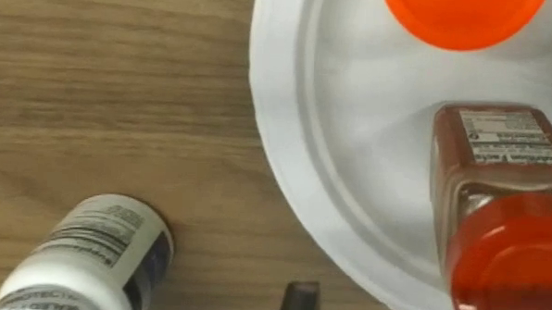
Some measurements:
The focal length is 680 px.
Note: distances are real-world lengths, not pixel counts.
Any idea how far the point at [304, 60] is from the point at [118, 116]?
Looks like 0.083 meters.

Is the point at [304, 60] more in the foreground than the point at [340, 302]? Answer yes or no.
Yes.

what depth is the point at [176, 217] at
About 0.297 meters.

